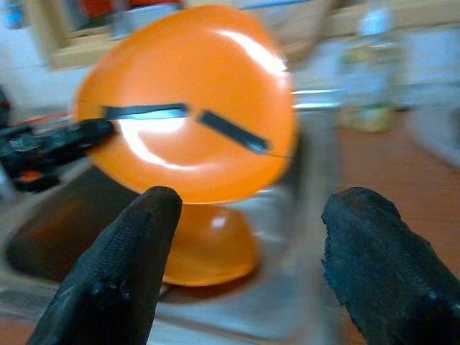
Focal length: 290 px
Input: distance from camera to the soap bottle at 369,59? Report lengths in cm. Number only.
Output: 37.4
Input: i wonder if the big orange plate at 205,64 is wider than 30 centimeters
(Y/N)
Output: N
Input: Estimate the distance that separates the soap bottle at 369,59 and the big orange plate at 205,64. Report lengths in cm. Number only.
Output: 21.9
